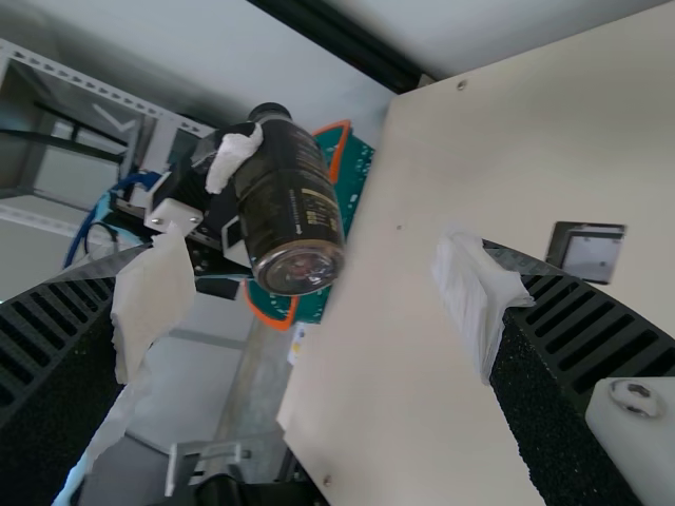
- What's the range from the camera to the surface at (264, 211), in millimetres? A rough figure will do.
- 278 millimetres
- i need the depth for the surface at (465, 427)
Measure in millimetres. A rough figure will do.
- 397 millimetres
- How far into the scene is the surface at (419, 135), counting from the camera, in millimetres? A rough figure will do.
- 585 millimetres
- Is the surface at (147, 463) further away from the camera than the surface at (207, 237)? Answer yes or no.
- yes
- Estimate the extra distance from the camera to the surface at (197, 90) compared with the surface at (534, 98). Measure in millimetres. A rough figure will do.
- 708 millimetres
